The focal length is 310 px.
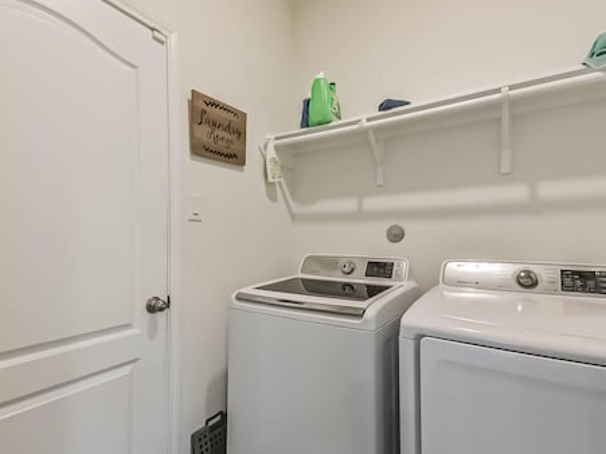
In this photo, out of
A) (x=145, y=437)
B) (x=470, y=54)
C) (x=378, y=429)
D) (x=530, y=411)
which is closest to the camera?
(x=530, y=411)

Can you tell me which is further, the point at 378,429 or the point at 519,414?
the point at 378,429

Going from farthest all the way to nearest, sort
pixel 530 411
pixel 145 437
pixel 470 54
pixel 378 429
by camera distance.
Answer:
1. pixel 470 54
2. pixel 145 437
3. pixel 378 429
4. pixel 530 411

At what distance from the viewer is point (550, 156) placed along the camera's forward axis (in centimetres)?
145

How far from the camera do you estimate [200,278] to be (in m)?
1.45

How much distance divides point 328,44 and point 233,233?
1.41 meters

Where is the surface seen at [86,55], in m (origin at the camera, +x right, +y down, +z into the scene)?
(-0.75, -0.59, 1.09)

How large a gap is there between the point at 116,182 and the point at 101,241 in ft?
0.74

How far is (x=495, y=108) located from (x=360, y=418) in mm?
1468

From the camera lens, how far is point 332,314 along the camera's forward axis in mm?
1107

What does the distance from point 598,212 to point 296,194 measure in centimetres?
155

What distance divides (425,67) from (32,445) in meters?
2.31

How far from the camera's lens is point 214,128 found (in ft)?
5.03

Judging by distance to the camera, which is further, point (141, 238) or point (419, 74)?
point (419, 74)

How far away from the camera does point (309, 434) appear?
3.67 feet

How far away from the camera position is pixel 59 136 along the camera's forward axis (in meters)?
1.01

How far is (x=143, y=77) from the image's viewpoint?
1.26 metres

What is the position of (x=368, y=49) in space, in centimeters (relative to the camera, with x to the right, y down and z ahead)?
(40, -108, 195)

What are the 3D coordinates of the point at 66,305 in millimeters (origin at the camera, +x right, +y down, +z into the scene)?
(-777, 260, 998)

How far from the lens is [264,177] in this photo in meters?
1.89

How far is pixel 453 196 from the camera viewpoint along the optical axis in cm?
166

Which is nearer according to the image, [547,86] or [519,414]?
[519,414]

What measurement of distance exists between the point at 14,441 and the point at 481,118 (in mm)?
2186
